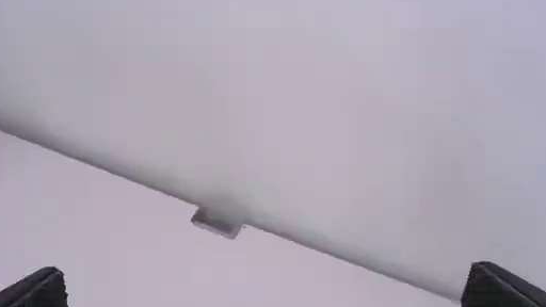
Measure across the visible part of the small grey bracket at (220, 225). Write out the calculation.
Real size ≈ 6.4 cm
Edge pixels: (194, 215), (238, 232)
Size in pixels = √((238 - 194)² + (232 - 215)²) = 47 px
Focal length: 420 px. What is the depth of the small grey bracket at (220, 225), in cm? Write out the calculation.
Distance = focal length · real size / size in pixels = 420 · 6.4 / 47 = 57.2 cm
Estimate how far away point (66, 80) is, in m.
0.57
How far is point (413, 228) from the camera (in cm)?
49.4
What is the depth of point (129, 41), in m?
0.50
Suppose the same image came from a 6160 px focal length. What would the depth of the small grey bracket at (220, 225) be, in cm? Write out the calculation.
Distance = focal length · real size / size in pixels = 6160 · 6.4 / 47 = 838.8 cm
